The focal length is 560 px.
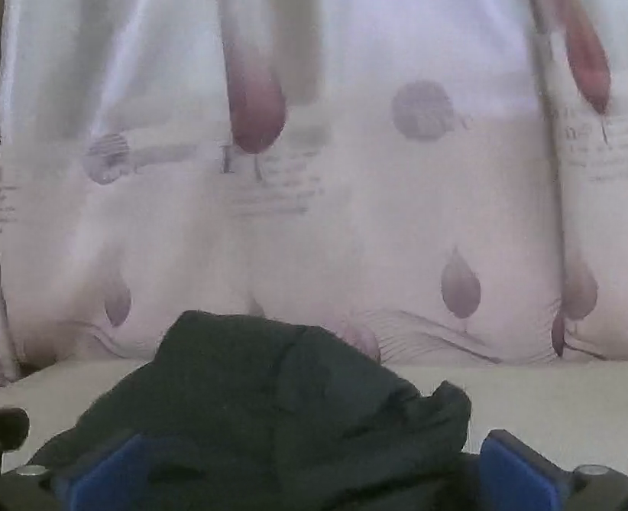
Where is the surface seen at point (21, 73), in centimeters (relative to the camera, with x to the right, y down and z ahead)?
(-45.1, -29.3, 77.6)

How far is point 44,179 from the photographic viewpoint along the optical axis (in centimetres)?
81.3

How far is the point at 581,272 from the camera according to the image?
2.173 feet

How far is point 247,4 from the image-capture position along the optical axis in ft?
2.23

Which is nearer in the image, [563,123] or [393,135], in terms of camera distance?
[563,123]

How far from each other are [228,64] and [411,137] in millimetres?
249

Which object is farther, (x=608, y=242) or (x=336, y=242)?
(x=336, y=242)

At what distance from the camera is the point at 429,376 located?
2.313ft

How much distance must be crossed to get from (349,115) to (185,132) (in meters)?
0.24

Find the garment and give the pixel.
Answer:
(290, 403)

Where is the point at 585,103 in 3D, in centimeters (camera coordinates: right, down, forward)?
(31.9, -18.6, 60.7)

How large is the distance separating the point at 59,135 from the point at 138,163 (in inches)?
5.63

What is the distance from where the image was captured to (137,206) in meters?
0.83

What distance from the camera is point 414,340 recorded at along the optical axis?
755mm

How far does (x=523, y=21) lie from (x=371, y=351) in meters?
0.49

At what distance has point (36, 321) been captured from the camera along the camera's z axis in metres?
0.85

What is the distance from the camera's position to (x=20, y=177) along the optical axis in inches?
31.51
